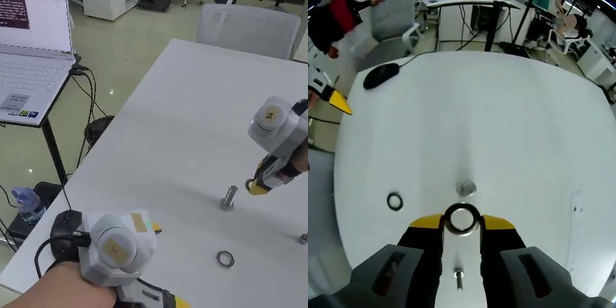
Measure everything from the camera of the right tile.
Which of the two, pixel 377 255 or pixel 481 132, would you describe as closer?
pixel 377 255

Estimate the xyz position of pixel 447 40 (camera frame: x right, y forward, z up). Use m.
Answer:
(-0.173, 1.328, 1.492)

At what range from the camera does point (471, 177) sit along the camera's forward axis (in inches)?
9.25

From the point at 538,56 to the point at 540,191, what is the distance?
6.722ft

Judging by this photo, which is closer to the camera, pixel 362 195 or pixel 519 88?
pixel 362 195

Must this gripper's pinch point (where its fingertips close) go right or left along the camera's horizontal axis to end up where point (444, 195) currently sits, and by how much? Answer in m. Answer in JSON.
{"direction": "left", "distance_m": 0.030}

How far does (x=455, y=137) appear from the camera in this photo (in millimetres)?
251

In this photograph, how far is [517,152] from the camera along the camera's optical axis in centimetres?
25.3

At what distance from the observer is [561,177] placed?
0.246 meters

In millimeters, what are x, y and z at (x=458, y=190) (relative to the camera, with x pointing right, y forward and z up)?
(-6, 227, -62)

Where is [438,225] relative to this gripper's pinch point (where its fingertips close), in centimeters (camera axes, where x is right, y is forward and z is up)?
(-1.6, -4.2, 1.6)

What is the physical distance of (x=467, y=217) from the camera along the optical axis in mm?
218

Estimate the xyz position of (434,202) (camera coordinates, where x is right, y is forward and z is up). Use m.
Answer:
(-0.046, 0.220, -0.084)

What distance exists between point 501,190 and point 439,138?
148 millimetres

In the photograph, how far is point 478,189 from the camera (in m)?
0.231

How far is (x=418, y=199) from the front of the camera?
8.65 inches

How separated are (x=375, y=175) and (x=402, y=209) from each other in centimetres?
8.4

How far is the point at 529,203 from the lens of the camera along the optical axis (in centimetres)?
22.9

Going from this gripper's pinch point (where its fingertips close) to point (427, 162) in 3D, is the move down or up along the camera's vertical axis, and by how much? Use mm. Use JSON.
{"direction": "up", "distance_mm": 49}

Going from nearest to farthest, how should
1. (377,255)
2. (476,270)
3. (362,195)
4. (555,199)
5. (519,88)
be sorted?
(377,255) < (476,270) < (362,195) < (555,199) < (519,88)

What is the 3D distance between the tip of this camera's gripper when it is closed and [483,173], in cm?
12.4

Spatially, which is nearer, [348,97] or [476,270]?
[476,270]

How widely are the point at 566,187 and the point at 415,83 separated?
1.406ft

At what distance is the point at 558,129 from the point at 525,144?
0.122 meters

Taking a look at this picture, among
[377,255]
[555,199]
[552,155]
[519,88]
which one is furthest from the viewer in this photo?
[519,88]

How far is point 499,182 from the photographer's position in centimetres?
23.6

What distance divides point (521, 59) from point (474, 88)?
9.27 inches
